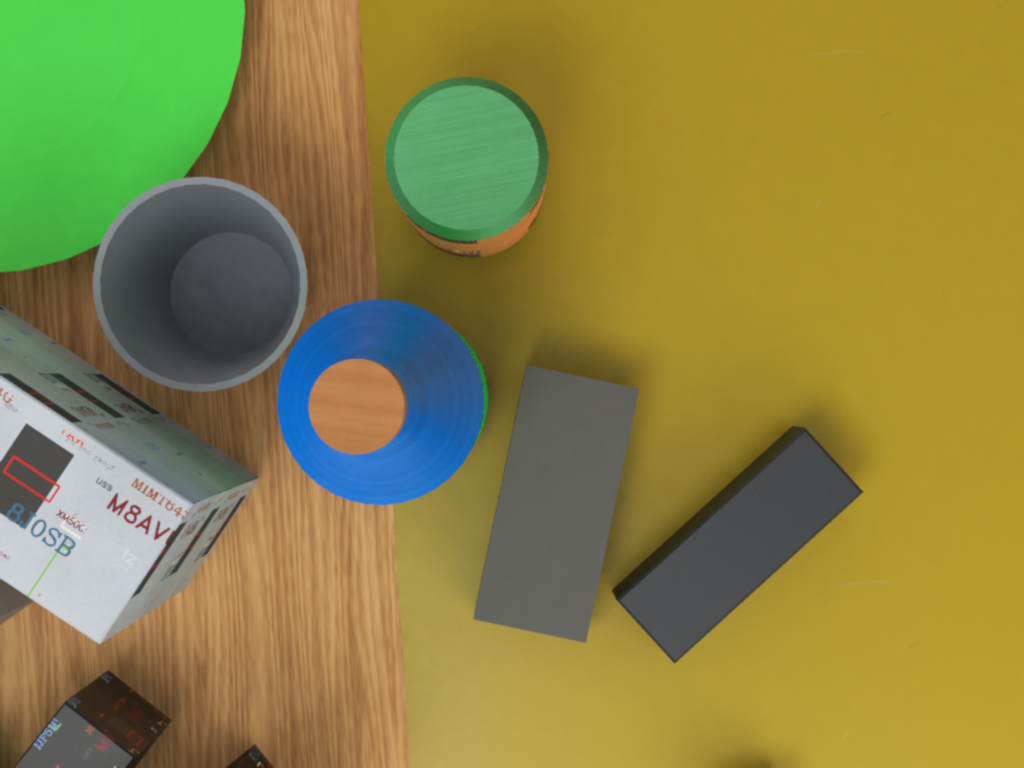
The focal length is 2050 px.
Which of the bottle and the block at (556, 503) is at the front, depth-wise?
bottle
Edge to edge, how wide is the bottle? (in cm) Just the number.
7.5
What width must the gripper clear to close on the block at (556, 503)? (in cm) Just the number.
5.1
Work out how far the cup at (200, 284) is from the block at (556, 503). (in cm) Just the number.
19.3
depth from camera for the cup
(in cm) Just the number.
93.6
Figure out the length of the block at (556, 503). (in cm) Just the number.
11.4
